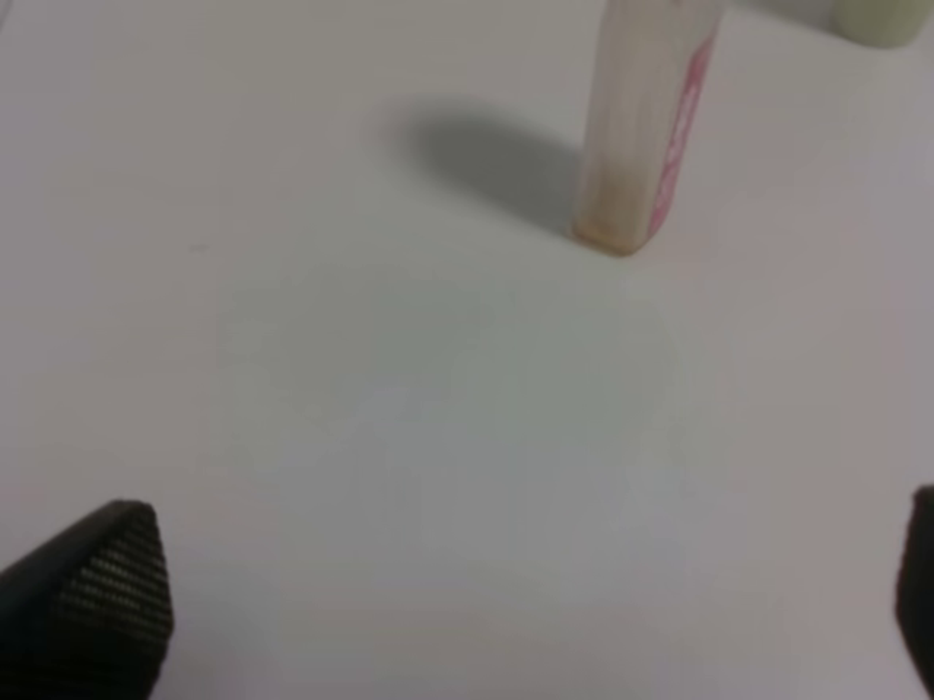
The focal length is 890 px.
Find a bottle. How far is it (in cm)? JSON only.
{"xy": [642, 131], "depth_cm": 32.7}
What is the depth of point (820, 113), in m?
0.440
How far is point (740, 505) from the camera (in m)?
0.305
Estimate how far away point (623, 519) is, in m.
0.302
